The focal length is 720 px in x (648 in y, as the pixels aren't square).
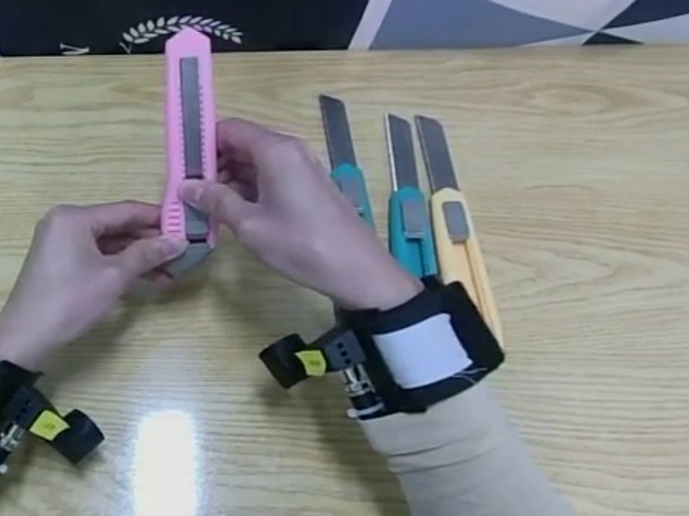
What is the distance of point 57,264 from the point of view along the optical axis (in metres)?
0.377

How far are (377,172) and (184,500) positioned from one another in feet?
0.986

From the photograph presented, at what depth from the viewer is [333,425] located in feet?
1.587

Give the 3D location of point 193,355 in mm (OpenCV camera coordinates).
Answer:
(-99, 74, 488)

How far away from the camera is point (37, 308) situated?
0.367m

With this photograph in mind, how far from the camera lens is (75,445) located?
15.40 inches

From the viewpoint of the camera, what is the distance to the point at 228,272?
0.520 m

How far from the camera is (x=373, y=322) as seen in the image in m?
0.374

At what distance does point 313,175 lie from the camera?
0.383 meters

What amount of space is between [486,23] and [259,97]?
0.185 metres

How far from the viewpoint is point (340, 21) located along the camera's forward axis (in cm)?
61.1

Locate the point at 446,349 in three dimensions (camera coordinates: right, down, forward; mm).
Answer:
(45, 48, 373)

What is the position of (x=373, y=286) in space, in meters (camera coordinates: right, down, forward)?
(0.013, 0.016, 0.374)

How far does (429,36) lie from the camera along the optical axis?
0.648m

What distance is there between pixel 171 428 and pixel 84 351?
3.36 inches

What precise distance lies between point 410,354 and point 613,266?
26.5 centimetres
